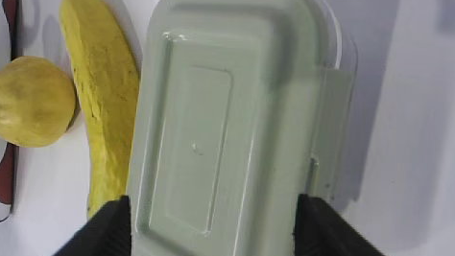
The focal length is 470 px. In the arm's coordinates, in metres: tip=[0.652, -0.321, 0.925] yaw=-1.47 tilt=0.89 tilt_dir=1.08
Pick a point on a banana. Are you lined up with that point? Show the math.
Banana: pixel (107, 78)
Spot straight below the gripper: (400, 191)
Gap right in the picture ≈ -0.184 m
Gap up in the picture ≈ 0.065 m
Picture right, in the arm's axes = (cos(yaw), sin(yaw)) = (cos(-1.47), sin(-1.47)) = (0.101, -0.995)
Picture up, in the arm's axes = (-sin(yaw), cos(yaw)) = (0.995, 0.101)
Move = gap right · picture right + gap up · picture up = -0.184 · (0.101, -0.995) + 0.065 · (0.995, 0.101) = (0.046, 0.190) m
New position = tip + move = (0.652, -0.321) + (0.046, 0.190) = (0.698, -0.131) m
Distance to move = √(0.046² + 0.190²) = 0.195 m
Lined up (within 0.02 m)? 0.195 ≥ 0.02, so no
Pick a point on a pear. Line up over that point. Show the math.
Pear: pixel (25, 104)
Spot straight below the gripper: (400, 191)
Gap right in the picture ≈ -0.264 m
Gap up in the picture ≈ 0.051 m
Picture right, in the arm's axes = (cos(yaw), sin(yaw)) = (cos(-1.47), sin(-1.47)) = (0.101, -0.995)
Picture up, in the arm's axes = (-sin(yaw), cos(yaw)) = (0.995, 0.101)
Move = gap right · picture right + gap up · picture up = -0.264 · (0.101, -0.995) + 0.051 · (0.995, 0.101) = (0.024, 0.268) m
New position = tip + move = (0.652, -0.321) + (0.024, 0.268) = (0.676, -0.053) m
Distance to move = √(0.024² + 0.268²) = 0.269 m
Lined up already (within 0.02 m)? 0.269 ≥ 0.02, so no
